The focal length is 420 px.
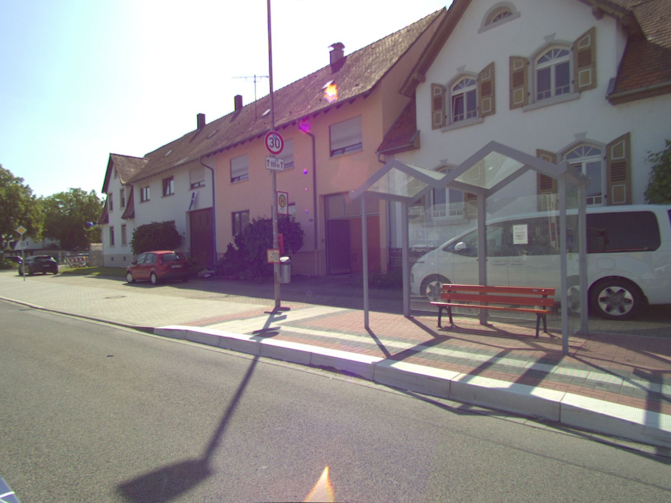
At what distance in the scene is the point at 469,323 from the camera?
7.70 meters

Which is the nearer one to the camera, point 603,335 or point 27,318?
point 603,335

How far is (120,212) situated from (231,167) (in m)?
18.1

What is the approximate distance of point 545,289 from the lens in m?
8.35

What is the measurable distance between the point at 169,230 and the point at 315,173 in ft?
40.7

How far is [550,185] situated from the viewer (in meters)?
11.5

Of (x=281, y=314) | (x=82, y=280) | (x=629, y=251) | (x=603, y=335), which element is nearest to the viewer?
(x=603, y=335)

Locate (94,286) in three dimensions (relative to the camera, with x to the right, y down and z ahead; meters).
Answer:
(-11.99, 1.70, 19.99)

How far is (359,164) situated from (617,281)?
10011 millimetres

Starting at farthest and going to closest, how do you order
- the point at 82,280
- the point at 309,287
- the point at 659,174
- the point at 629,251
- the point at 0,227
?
the point at 0,227
the point at 82,280
the point at 309,287
the point at 659,174
the point at 629,251

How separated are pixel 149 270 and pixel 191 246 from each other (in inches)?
351

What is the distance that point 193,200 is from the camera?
25.3 metres

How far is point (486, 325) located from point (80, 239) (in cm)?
8304

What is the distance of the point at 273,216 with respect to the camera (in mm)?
20042

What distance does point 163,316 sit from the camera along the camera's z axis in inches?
380

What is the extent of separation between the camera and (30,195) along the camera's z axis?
51.7 meters

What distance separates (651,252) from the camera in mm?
7428

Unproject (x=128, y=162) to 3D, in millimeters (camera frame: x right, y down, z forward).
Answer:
(-18516, -7778, 36173)

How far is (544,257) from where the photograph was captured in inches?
327

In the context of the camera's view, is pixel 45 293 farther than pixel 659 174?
Yes

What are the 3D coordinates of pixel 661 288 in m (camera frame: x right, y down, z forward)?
(5.37, 0.60, 7.37)

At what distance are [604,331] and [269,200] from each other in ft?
51.1
